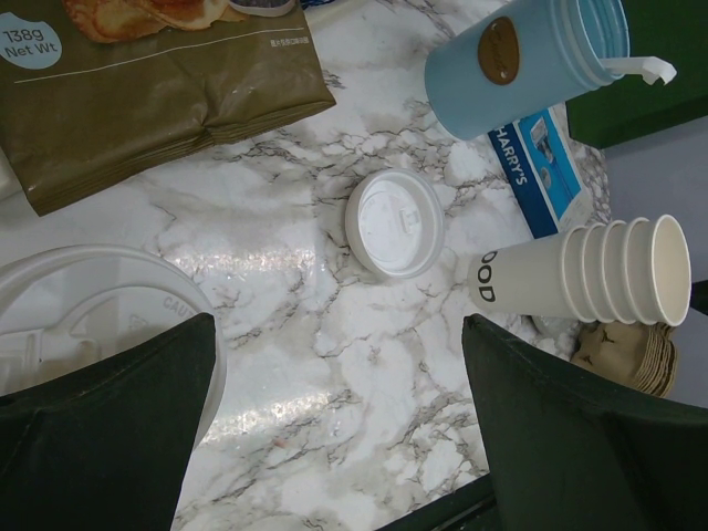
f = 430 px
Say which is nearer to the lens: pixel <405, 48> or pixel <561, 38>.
pixel <561, 38>
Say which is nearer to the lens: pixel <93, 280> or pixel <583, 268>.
pixel <93, 280>
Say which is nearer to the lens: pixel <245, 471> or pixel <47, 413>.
pixel <47, 413>
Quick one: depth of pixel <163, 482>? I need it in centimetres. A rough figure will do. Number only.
11
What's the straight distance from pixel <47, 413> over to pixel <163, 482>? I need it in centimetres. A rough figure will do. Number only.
5
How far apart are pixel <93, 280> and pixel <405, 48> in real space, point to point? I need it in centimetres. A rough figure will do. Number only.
40
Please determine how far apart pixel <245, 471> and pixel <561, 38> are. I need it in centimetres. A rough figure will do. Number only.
41
